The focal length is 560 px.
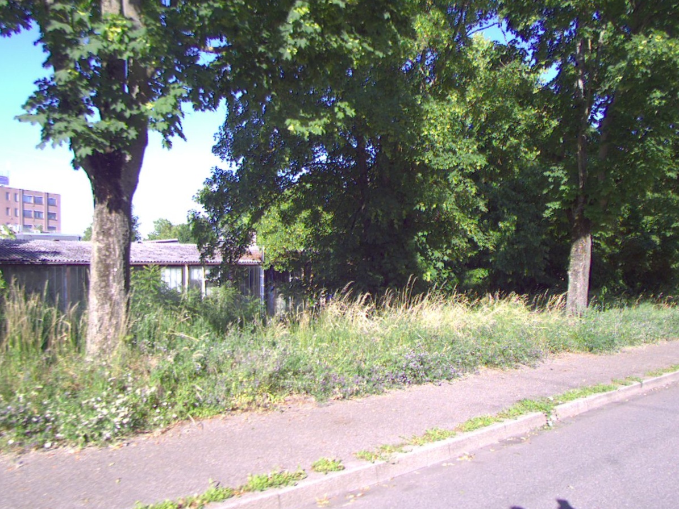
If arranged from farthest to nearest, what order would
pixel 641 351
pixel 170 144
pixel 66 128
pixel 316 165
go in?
1. pixel 316 165
2. pixel 641 351
3. pixel 170 144
4. pixel 66 128

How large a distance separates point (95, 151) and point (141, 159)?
0.52 metres

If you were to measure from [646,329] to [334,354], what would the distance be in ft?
29.0

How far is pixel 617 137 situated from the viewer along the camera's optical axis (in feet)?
44.1

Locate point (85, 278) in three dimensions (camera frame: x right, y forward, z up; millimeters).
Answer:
(-12156, 26089, -1069)

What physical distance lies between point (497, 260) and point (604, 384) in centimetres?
1599

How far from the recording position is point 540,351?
10.4m

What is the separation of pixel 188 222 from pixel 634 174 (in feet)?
36.9

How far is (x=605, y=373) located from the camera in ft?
28.9

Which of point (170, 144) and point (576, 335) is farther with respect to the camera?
point (576, 335)

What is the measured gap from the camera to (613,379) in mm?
8547

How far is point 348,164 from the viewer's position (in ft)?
51.2

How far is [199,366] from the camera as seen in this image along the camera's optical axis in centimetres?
658

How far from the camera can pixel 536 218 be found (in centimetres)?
2355

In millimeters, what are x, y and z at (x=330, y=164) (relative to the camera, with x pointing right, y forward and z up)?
(-271, 16077, 2432)

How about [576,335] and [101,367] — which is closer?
[101,367]

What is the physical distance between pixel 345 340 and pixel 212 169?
301 inches

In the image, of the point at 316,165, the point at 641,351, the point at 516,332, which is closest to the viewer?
the point at 516,332

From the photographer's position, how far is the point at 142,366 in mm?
5888

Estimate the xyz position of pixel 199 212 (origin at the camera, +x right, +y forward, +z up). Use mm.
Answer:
(-3980, 15731, 1130)

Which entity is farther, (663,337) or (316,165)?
(316,165)

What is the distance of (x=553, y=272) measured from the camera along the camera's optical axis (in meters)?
28.0

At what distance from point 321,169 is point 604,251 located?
68.4ft
